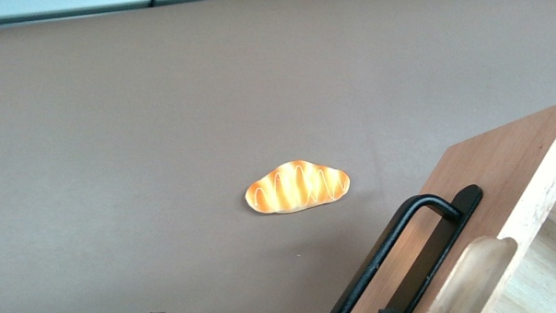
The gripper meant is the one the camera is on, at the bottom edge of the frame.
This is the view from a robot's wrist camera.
Input: What's the approach distance from the fingertips to the bread roll at <299, 185>?
Output: ~11.5in
Input: State whether the bread roll at <299, 185> appears left or right of the gripper.
Output: right
